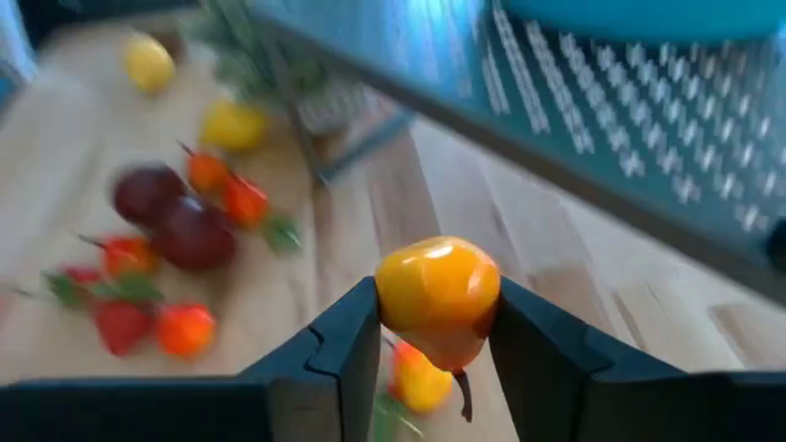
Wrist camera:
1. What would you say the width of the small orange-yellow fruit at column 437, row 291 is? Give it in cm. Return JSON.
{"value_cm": 2.9}
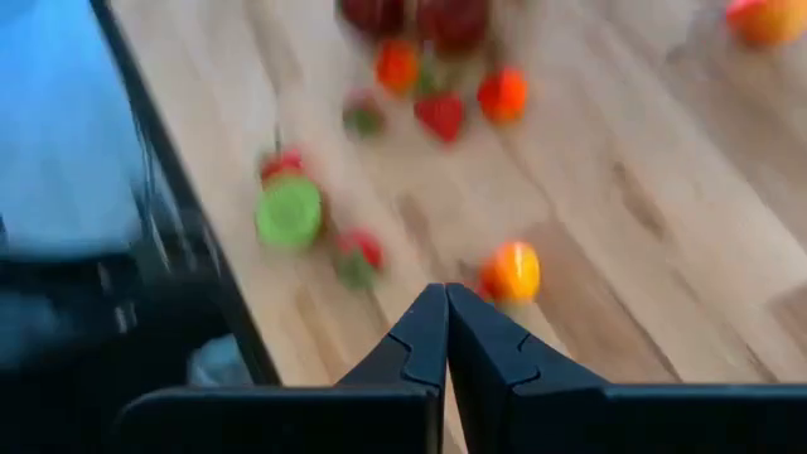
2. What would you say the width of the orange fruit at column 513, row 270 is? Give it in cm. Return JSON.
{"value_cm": 3.6}
